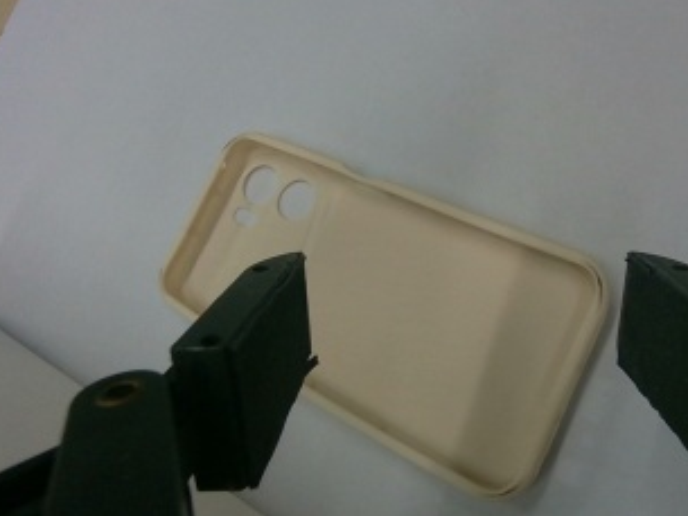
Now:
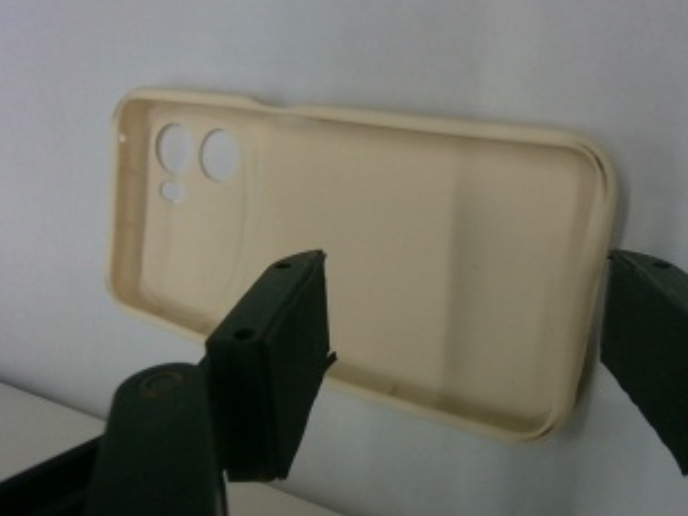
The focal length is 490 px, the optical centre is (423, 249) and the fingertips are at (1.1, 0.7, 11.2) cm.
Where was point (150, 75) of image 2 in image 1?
[264, 126]
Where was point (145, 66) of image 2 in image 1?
[262, 119]
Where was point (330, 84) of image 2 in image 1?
[406, 172]
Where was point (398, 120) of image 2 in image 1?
[451, 210]
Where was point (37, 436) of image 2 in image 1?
[29, 406]
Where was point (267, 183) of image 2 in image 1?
[328, 231]
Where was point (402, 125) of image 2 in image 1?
[454, 215]
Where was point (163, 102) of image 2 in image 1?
[268, 147]
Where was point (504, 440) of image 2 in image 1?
[469, 492]
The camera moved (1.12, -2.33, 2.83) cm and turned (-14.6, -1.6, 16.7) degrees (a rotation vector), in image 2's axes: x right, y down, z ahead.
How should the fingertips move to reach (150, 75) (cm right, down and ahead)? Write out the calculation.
Match in image 1: (264, 126)
Lens distortion: small
Corrected for the turn = (264, 126) rotated by (14.6, 1.6, -16.7) degrees = (216, 41)
Parallax in x = 216 − 150 = 66 px
Pixels from centre = 216 − 423 = -207 px
Depth = (focal length × move right − pixels from centre × move ahead) ÷ parallax = (490 × 1.12 − (-207) × 2.83) ÷ 66 = (548.8 − (-585.81)) ÷ 66 = 1134.61 ÷ 66 = 17.2 cm
Right of the camera ≈ -9.7 cm
Down from the camera ≈ -6.2 cm
Offset = (right, down, depth) − fingertips = (-9.7, -6.2, 17.2) − (1.1, 0.7, 11.2) = (-10.8, -6.9, 6.0) cm
Would the fingertips close on that exact spot? no
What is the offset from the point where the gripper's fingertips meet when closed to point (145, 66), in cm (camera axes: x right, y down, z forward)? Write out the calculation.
Match in image 1: (262, 119)
Lens distortion: small
Corrected for the turn = (262, 119) rotated by (14.6, 1.6, -16.7) degrees = (211, 34)
Parallax in x = 211 − 145 = 66 px
Pixels from centre = 211 − 423 = -212 px
Depth = (focal length × move right − pixels from centre × move ahead) ÷ parallax = (490 × 1.12 − (-212) × 2.83) ÷ 66 = (548.8 − (-599.96)) ÷ 66 = 1148.76 ÷ 66 = 17.4 cm
Right of the camera ≈ -10.0 cm
Down from the camera ≈ -6.6 cm
Offset = (right, down, depth) − fingertips = (-10.0, -6.6, 17.4) − (1.1, 0.7, 11.2) = (-11.1, -7.3, 6.2) cm
Would the fingertips close on that exact spot? no
